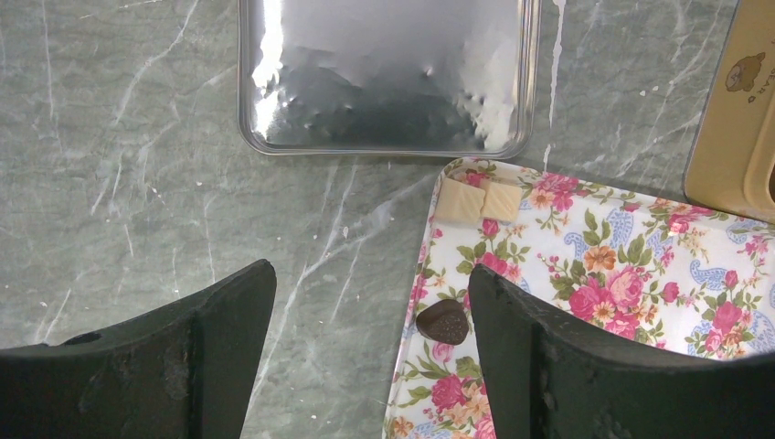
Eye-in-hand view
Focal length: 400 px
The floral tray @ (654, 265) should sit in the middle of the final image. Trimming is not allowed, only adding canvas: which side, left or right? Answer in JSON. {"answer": "right"}
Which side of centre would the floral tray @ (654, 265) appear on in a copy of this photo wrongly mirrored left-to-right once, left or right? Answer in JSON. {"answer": "left"}
